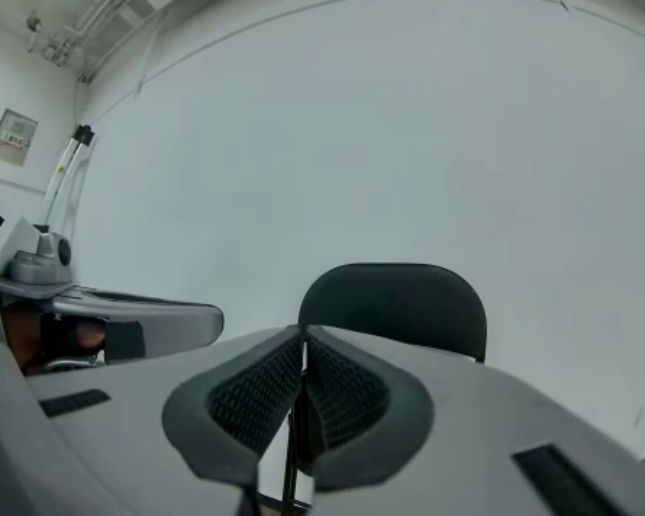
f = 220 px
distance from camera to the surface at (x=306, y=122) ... 57.4cm.
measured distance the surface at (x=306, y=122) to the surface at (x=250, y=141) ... 20.2cm.
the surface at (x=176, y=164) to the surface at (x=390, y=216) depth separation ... 20.6cm.
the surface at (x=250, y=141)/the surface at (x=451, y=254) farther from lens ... The surface at (x=250, y=141).
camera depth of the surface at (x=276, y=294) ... 59.1cm.
